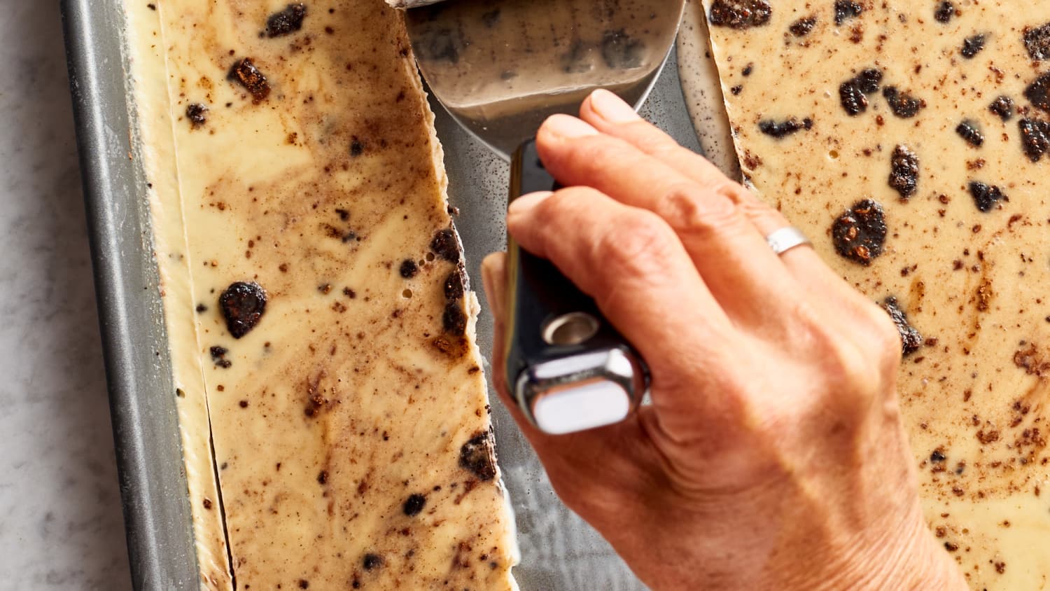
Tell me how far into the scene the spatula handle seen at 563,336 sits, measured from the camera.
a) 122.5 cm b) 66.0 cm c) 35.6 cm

c) 35.6 cm

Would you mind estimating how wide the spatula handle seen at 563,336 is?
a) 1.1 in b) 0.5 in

a) 1.1 in

